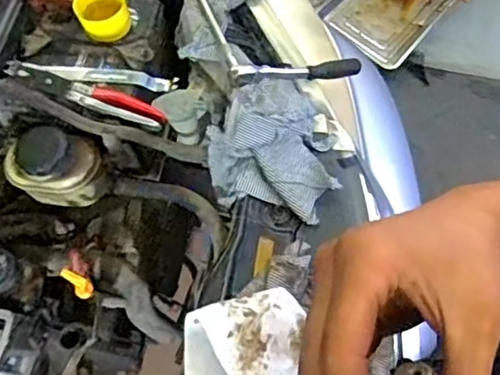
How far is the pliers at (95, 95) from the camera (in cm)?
78.1
